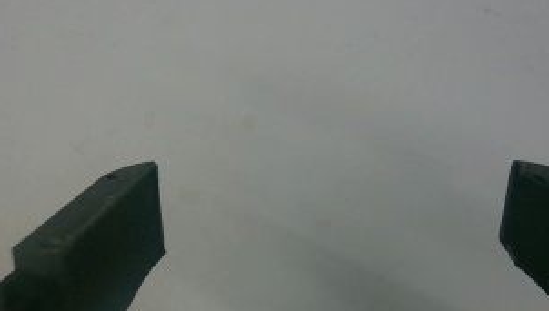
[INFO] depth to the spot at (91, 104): 19.3 cm
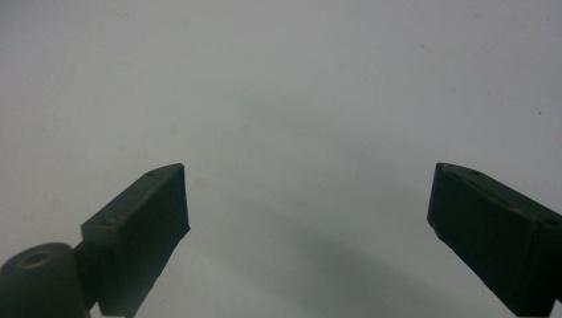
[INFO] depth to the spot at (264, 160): 16.9 cm
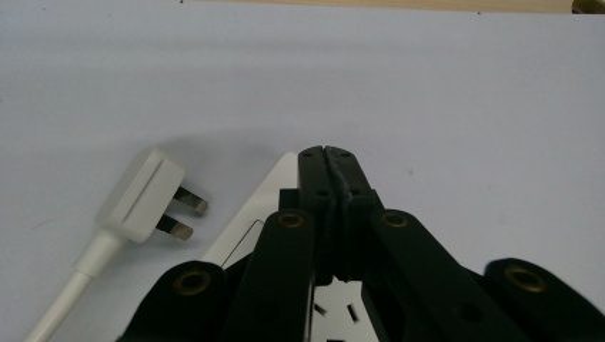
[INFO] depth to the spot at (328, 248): 8.2 cm
